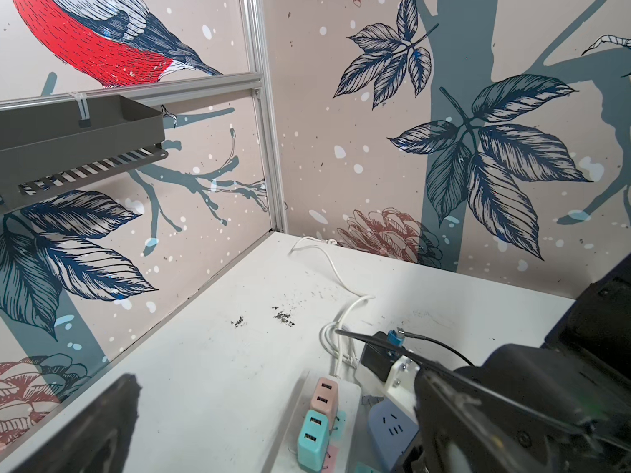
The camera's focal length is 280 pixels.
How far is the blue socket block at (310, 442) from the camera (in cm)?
30.7
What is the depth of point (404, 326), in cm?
51.1
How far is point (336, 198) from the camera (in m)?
0.779
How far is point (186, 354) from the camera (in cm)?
52.0
